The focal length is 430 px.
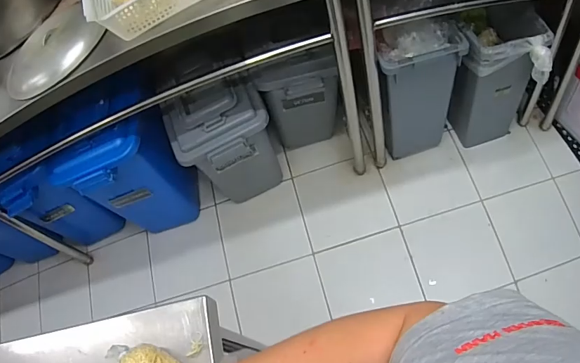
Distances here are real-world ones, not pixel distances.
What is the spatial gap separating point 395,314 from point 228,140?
93.8cm

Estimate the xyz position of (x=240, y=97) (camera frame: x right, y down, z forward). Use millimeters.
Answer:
(-140, -240, 1212)

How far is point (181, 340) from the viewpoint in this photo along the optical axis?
51.5cm

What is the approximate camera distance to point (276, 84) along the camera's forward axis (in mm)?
1223

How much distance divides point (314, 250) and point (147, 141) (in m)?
0.650

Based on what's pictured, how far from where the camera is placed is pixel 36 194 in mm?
1242

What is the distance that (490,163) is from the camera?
4.667 ft

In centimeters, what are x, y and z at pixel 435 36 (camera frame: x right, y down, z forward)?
(38.4, -40.5, 108.0)

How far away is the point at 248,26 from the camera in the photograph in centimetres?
129.4

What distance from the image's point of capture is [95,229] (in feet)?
5.107

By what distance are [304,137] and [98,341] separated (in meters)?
1.119

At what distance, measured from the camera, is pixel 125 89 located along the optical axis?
1.162 meters

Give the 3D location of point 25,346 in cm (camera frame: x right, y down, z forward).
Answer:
(-43.9, 24.9, 57.2)

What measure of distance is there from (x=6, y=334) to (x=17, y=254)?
0.378m

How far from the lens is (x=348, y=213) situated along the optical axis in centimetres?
146.7

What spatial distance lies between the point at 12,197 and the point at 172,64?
66.0 cm

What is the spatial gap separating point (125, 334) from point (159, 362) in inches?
4.13

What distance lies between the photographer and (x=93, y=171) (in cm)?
111.8
